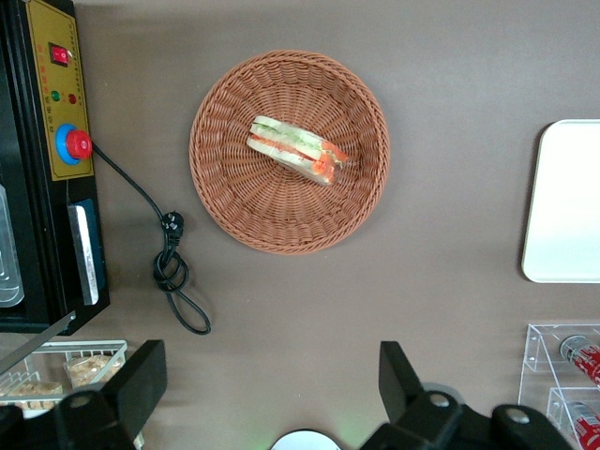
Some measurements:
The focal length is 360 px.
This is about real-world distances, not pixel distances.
The distance of the spot at pixel (x=538, y=108) from the spot at pixel (x=169, y=246) is about 24.6 in.
In this image, the depth of the spot at pixel (x=207, y=189) is roughly 21.7 in.
Seen from the camera, the spot at pixel (x=96, y=53) lies at a depth of 21.9 in.
Ranking the spot at pixel (x=384, y=394) and the spot at pixel (x=538, y=108) by depth, the farther comes out as the spot at pixel (x=538, y=108).
The distance between the lens and the spot at pixel (x=105, y=210) is 24.1 in.
Seen from the camera, the spot at pixel (x=169, y=246) lies at a depth of 23.9 in.
As the crow flies, the spot at pixel (x=384, y=394) to the spot at pixel (x=105, y=210) is 23.9 in.
The spot at pixel (x=192, y=285) sits 25.2 in from the camera.
